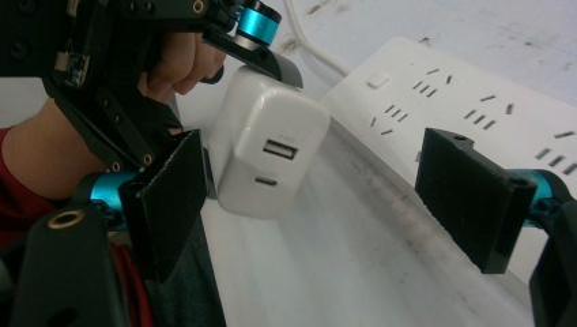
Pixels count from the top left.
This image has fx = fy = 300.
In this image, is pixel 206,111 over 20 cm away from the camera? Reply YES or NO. YES.
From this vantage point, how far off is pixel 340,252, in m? Maybe 0.197 m.
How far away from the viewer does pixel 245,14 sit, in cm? It's about 12.3 cm away.
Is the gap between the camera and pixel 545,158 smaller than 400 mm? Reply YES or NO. YES.
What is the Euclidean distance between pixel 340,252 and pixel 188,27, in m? 0.159 m
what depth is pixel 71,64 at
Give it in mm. About 142 mm from the camera.
